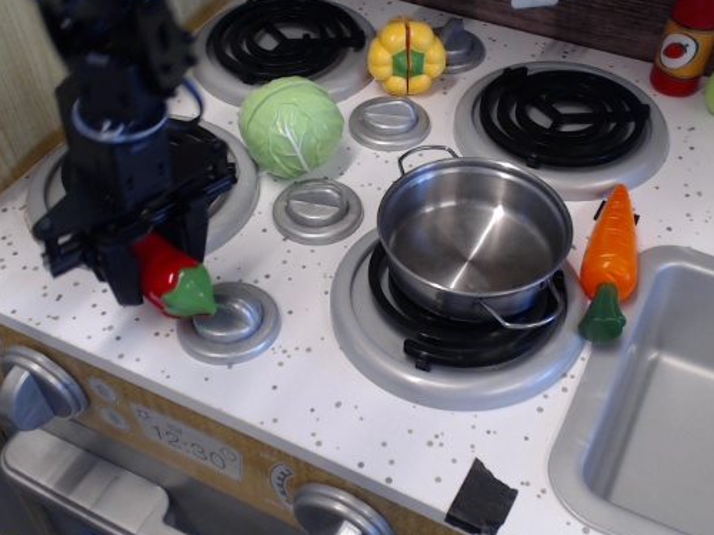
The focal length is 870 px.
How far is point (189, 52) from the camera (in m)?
0.378
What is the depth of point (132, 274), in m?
0.425
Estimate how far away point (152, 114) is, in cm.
37.3
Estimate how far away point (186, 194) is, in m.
0.429
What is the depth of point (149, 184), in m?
0.401
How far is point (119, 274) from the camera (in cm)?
41.8
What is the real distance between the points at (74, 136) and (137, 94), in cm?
5.9
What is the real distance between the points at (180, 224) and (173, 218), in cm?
0.7
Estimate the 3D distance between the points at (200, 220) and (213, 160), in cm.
3.1
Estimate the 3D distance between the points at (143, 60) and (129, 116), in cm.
2.5
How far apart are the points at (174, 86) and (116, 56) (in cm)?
3.3
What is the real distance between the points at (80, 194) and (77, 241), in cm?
2.2
